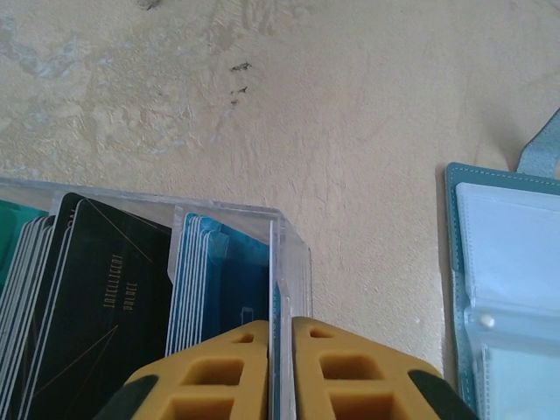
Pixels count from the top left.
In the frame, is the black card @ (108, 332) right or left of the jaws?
left

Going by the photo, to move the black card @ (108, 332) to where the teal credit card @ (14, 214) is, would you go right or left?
left

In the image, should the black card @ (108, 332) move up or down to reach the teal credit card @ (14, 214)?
up

